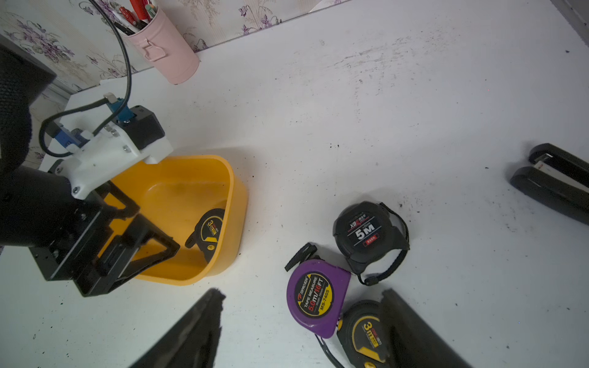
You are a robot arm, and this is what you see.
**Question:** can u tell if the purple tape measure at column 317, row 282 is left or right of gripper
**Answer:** right

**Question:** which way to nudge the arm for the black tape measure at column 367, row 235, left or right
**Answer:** right

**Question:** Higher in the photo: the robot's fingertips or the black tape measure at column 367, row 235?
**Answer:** the black tape measure at column 367, row 235

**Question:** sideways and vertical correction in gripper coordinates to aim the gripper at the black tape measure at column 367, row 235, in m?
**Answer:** 0.079 m right; 0.067 m down

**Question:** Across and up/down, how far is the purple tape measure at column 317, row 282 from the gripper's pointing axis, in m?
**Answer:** 0.024 m right; 0.114 m down

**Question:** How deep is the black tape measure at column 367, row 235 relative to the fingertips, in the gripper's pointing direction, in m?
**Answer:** 0.123 m

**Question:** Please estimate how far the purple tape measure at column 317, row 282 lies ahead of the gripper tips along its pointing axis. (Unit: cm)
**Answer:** 10.3 cm

